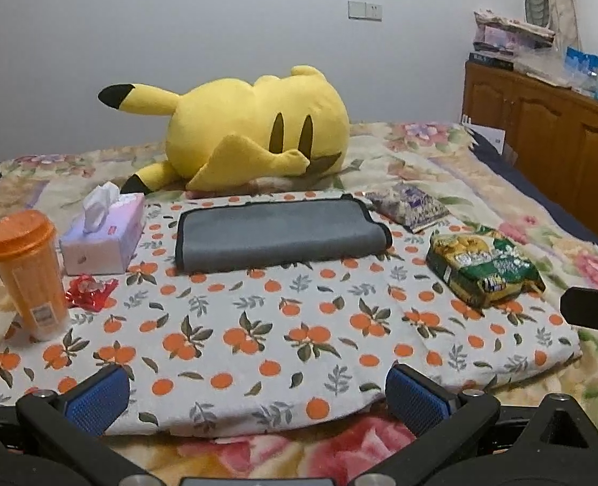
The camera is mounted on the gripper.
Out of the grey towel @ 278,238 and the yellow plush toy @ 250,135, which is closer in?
The grey towel

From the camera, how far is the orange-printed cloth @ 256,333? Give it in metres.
0.419 m

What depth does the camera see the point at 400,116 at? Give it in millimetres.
1990 mm

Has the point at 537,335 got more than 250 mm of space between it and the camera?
Yes

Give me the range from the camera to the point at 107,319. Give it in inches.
16.6 in

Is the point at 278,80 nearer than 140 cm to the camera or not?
Yes

